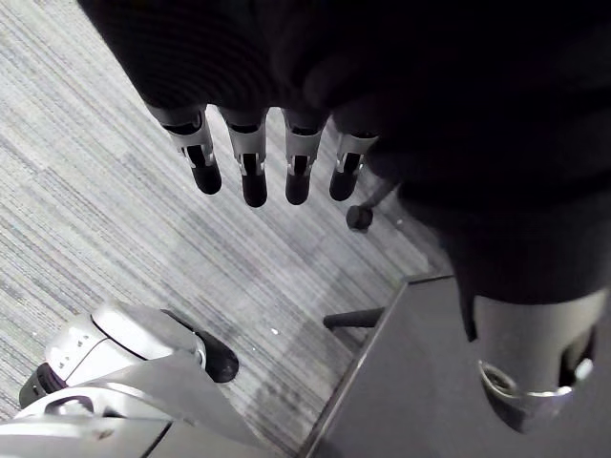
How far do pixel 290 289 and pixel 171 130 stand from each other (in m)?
0.544

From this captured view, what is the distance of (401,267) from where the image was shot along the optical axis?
0.769 meters

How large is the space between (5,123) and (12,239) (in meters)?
0.202

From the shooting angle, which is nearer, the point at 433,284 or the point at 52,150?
the point at 433,284

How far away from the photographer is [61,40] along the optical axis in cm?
53.3

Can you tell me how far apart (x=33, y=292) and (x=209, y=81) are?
1.913 ft

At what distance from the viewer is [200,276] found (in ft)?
1.838

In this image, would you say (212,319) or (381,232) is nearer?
(212,319)

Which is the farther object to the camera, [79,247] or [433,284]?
[79,247]

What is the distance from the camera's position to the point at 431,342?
33.0cm

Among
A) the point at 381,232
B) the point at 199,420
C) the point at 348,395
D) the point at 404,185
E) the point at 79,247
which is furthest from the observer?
the point at 381,232

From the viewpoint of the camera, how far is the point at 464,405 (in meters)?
0.245

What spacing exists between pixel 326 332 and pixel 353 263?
0.577 ft

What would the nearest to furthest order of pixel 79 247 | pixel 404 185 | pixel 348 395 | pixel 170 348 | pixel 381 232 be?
1. pixel 404 185
2. pixel 170 348
3. pixel 348 395
4. pixel 79 247
5. pixel 381 232

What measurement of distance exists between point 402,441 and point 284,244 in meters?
0.442

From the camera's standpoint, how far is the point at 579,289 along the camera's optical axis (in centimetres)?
5.2

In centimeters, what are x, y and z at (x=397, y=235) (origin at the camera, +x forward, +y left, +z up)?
(78.5, -23.2, 0.8)

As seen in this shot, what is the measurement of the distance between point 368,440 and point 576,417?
183 mm

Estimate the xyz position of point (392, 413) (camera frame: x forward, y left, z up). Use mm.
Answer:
(296, -82, -180)

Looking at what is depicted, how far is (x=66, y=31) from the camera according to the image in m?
0.539

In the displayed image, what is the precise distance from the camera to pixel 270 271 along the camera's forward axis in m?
0.621

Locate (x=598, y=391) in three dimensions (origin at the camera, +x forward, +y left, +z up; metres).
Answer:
(0.183, -0.186, -0.100)

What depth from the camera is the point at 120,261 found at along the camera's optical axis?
51.2 cm
